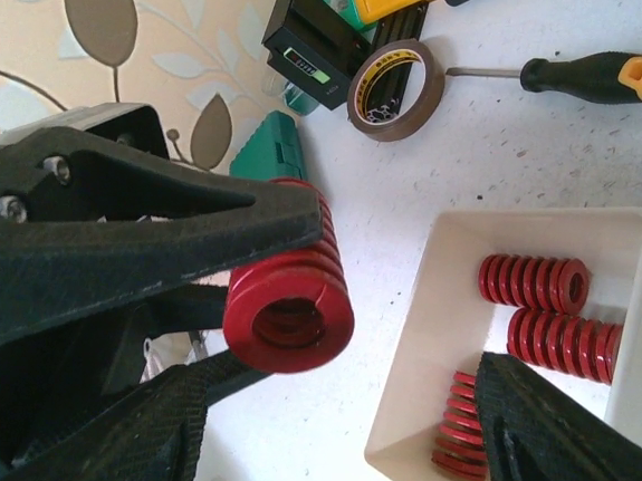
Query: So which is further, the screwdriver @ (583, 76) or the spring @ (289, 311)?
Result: the screwdriver
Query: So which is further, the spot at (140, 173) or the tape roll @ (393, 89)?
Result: the tape roll @ (393, 89)
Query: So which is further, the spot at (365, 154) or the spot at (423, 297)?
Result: the spot at (365, 154)
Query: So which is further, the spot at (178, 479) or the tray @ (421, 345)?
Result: the tray @ (421, 345)
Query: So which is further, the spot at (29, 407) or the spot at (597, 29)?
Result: the spot at (597, 29)
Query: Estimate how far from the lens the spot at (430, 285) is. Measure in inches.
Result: about 9.5 in
